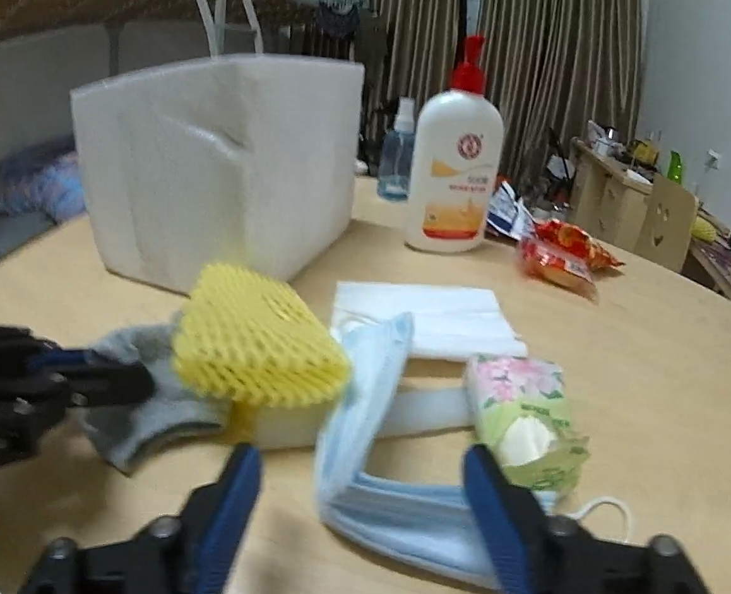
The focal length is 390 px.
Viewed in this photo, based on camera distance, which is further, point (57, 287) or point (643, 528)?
point (57, 287)

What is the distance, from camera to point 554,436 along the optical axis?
0.449ft

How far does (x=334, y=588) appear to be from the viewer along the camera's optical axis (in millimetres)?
109

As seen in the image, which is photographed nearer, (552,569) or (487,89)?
(552,569)

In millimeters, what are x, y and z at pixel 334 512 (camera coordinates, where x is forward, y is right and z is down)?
(116, -10, 72)

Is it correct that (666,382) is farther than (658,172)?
No

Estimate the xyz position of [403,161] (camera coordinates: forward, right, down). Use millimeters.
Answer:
(444, 45, -163)

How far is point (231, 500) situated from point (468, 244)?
30.4 centimetres

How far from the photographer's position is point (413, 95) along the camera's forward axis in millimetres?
3204

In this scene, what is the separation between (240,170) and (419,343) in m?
0.136

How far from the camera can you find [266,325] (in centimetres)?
15.1

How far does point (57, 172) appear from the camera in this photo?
104.7 centimetres

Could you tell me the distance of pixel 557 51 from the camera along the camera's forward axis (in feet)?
8.211

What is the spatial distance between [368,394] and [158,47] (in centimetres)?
300.4

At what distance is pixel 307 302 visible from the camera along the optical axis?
0.260 metres

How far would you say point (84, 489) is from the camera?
12.4cm

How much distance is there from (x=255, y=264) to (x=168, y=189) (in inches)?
3.05
